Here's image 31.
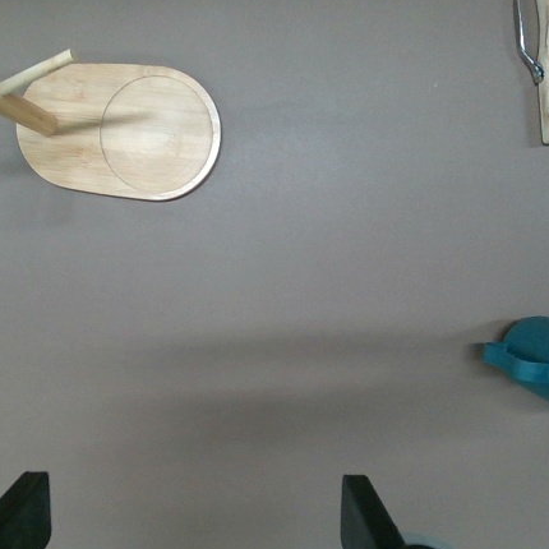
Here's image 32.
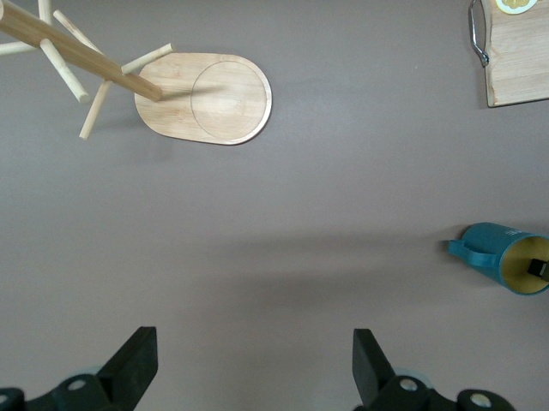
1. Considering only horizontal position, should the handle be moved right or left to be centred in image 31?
left
